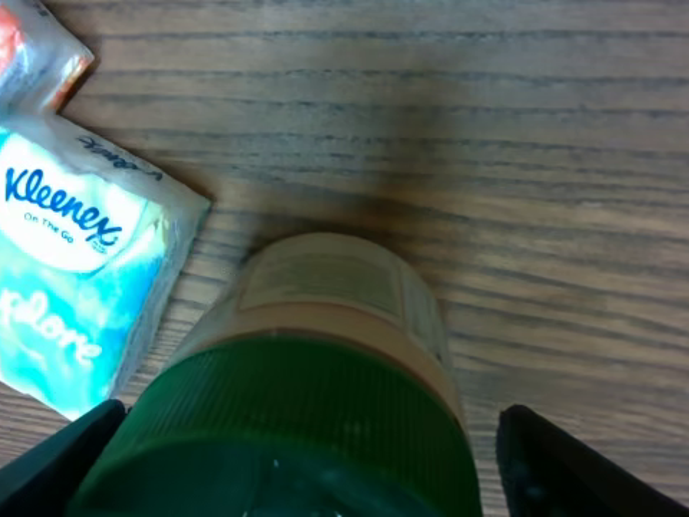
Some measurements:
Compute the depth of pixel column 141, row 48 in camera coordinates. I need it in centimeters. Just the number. 12.1
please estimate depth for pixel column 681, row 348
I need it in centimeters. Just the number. 13.9
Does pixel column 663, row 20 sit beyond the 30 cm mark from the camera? no
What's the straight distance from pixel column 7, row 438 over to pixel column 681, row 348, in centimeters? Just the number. 23.5
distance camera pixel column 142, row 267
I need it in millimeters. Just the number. 114
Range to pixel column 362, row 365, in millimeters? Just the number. 72
